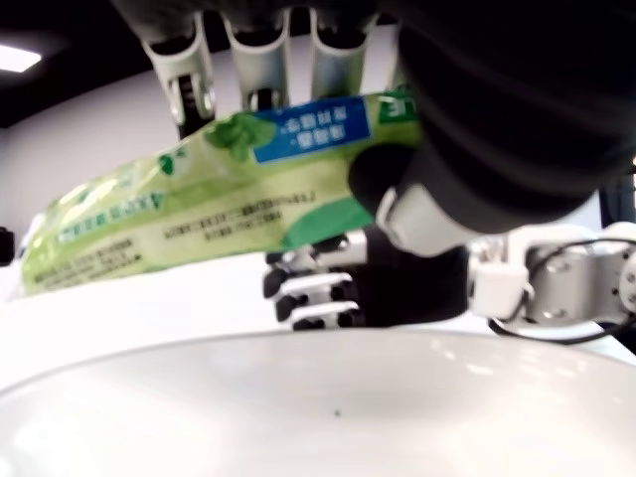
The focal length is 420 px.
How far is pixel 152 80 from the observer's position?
4.34 metres

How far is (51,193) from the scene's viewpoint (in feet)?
14.59

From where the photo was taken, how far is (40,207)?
447.0 cm

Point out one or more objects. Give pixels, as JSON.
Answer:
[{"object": "green toothpaste tube", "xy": [200, 204]}]

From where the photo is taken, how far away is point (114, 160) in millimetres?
4387
